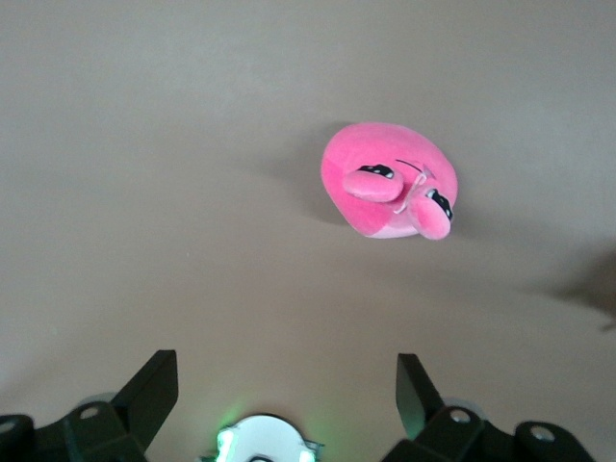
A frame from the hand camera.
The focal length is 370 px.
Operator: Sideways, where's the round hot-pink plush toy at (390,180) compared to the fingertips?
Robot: right: 9.1 centimeters
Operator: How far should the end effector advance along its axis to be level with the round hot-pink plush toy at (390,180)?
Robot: ~22.8 centimeters
